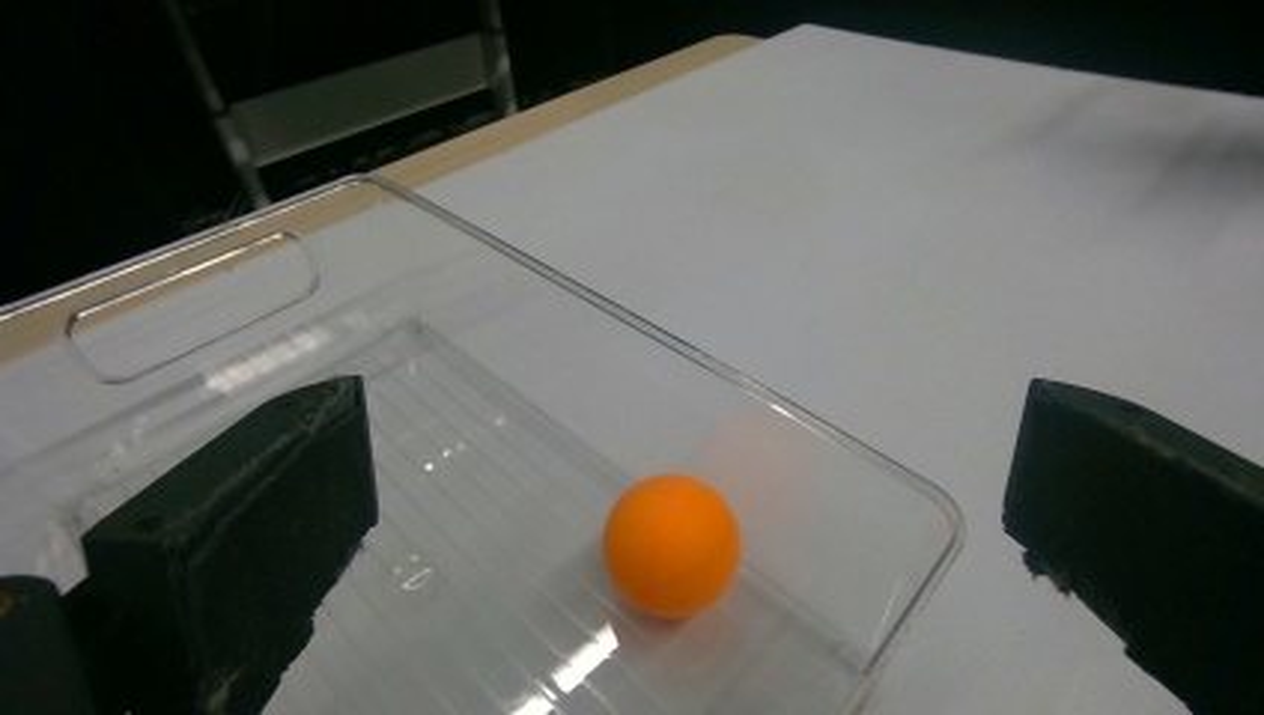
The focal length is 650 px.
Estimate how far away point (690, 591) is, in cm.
17.7
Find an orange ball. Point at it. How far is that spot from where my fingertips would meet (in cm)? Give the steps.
Where the fingertips would meet: at (687, 400), depth ≈ 11.4 cm
Orange ball: at (672, 537), depth ≈ 17.8 cm
Ahead = object depth - fingertip depth = 17.8 - 11.4 = 6.4 cm
Right of the fingertips ≈ 0.1 cm
Down from the fingertips ≈ 4.2 cm
Distance = sqrt(ahead^2 + right^2 + down^2) = sqrt(6.4^2 + 0.1^2 + 4.2^2) = 7.7 cm
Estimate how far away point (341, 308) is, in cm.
33.0
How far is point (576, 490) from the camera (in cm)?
24.1
